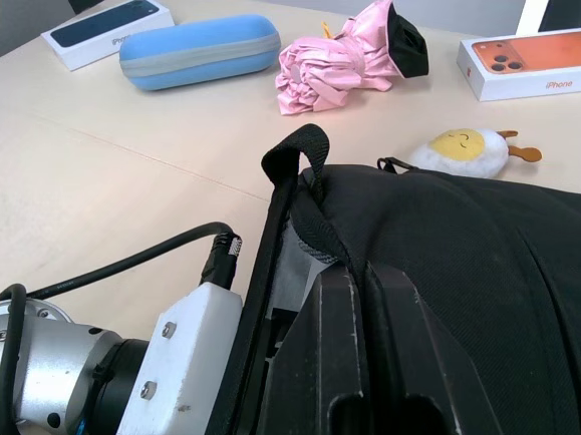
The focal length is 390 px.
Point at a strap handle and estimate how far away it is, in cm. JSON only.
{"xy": [308, 140], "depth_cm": 13.4}
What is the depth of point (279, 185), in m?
0.142
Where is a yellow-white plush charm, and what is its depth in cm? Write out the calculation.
Location: (472, 152)
Endpoints: (412, 153), (540, 153)
Span in pixels = 540 - 412 = 128 px
Real span ≈ 10.9 cm
Distance = focal length × real span / span in pixels = 390 × 10.9 / 128 = 33.2 cm
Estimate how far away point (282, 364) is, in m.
0.062
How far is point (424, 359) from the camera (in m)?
0.062
